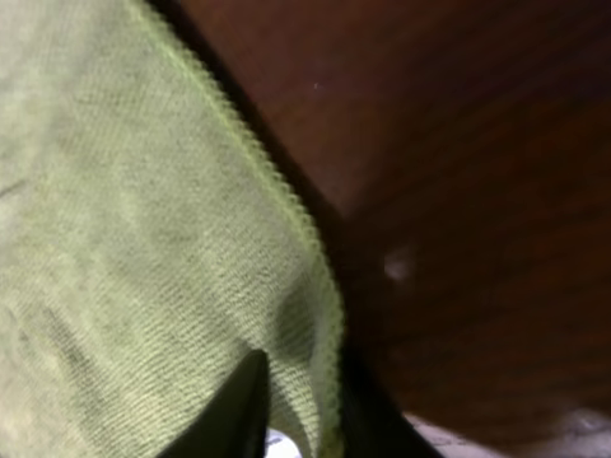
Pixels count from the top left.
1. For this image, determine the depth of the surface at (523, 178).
6.6 cm
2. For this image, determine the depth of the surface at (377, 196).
7.9 cm
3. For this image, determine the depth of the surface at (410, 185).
7.5 cm
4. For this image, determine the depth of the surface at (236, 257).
9.9 cm
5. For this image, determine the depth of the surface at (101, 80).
10.6 cm
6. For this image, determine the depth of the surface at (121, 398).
14.2 cm
